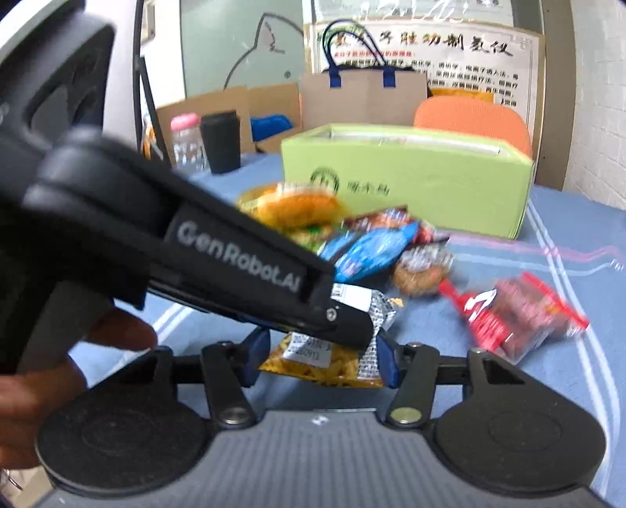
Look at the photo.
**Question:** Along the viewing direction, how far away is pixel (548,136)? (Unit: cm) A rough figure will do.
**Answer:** ~80 centimeters

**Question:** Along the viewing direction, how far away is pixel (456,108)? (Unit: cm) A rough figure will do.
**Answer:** ~67 centimeters

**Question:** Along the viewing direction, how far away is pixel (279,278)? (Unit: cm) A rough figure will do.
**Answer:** ~7 centimeters

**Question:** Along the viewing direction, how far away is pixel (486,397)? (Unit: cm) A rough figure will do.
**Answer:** ~6 centimeters

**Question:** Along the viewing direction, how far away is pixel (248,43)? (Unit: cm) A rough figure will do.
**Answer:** ~109 centimeters

